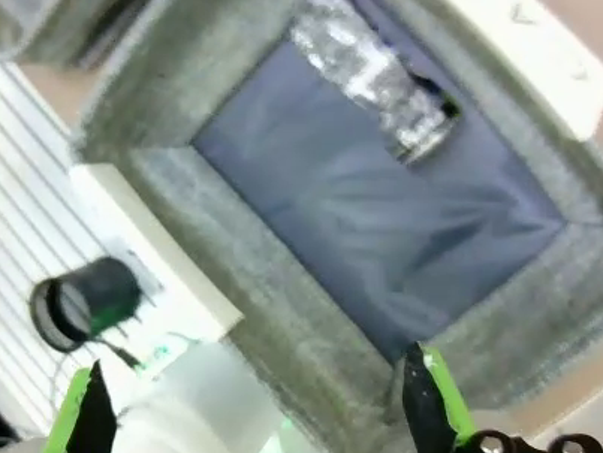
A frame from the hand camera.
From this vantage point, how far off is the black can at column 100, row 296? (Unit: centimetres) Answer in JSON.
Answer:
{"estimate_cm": 53}
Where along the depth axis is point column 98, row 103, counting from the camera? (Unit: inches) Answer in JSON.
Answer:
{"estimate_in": 12}
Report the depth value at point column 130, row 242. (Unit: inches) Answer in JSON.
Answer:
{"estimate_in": 12}
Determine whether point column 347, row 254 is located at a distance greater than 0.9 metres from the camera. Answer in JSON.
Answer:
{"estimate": false}
